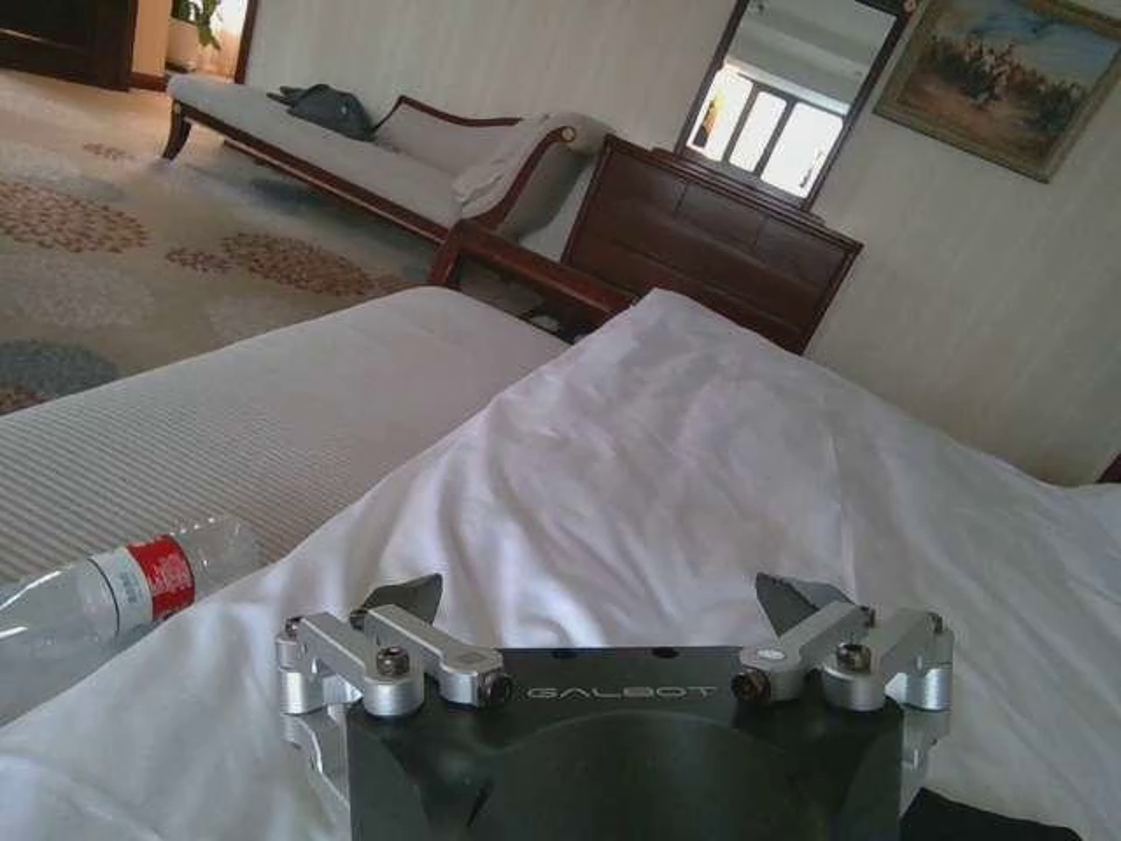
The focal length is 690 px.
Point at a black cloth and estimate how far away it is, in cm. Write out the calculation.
Pixel: (324, 106)
Opposite edges: (280, 89), (372, 124)
Span in pixels = sqrt((372 - 280)^2 + (124 - 89)^2) = 98 px
Real span: about 49.1 cm
Depth = focal length * real span / span in pixels = 690 * 49.1 / 98 = 345.7 cm
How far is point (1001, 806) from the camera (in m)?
0.498
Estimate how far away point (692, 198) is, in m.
2.924
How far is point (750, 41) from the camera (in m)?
3.047
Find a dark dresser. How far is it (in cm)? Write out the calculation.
Pixel: (662, 223)
Opposite edges: (586, 197), (830, 298)
Span in pixels = sqrt((830 - 586)^2 + (298 - 197)^2) = 264 px
Real span: about 113.7 cm
Depth = focal length * real span / span in pixels = 690 * 113.7 / 264 = 297.2 cm
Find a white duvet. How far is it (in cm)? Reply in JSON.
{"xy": [675, 459], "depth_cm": 81.0}
